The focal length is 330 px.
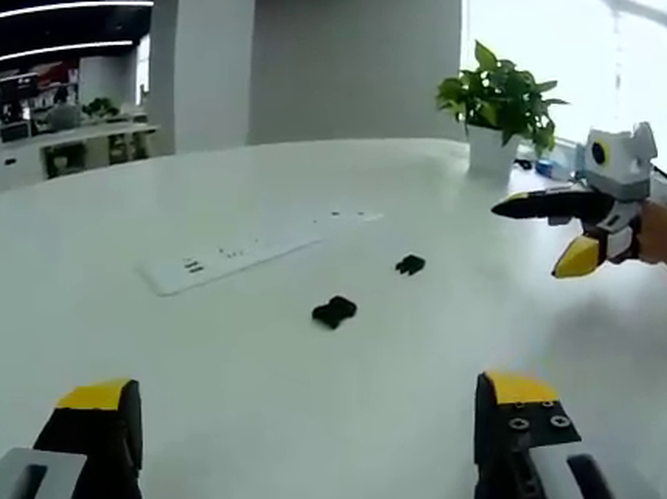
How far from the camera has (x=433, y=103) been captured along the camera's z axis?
2235mm

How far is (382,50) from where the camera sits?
2.321 meters

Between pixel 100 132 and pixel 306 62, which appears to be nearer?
pixel 100 132

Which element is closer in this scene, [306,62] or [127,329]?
[127,329]

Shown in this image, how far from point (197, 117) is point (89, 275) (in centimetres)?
238.5

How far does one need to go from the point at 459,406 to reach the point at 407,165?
71.8 cm

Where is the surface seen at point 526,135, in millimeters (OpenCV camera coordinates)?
(523, -291, 731)

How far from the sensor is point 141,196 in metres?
0.443

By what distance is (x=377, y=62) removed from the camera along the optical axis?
238.9 centimetres

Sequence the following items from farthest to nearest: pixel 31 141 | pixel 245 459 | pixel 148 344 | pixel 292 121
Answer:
pixel 292 121 → pixel 31 141 → pixel 148 344 → pixel 245 459

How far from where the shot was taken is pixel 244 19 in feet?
6.903

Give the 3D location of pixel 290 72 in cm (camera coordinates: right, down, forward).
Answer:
(-40.1, -179.1, 296.6)

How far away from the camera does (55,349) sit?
0.499 ft

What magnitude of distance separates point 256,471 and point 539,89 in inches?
38.94

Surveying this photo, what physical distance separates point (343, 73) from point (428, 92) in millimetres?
831

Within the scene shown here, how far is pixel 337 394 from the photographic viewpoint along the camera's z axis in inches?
6.65

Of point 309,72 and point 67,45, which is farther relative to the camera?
point 67,45

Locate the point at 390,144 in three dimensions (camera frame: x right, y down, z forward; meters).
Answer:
(0.211, -0.376, 1.146)

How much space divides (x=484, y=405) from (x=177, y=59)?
2575 mm

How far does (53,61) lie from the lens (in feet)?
11.242

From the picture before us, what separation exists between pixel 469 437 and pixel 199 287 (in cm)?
21.8

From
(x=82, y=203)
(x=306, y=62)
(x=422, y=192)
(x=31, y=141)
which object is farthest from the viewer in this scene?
(x=306, y=62)

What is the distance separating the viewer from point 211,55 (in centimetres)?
207.2
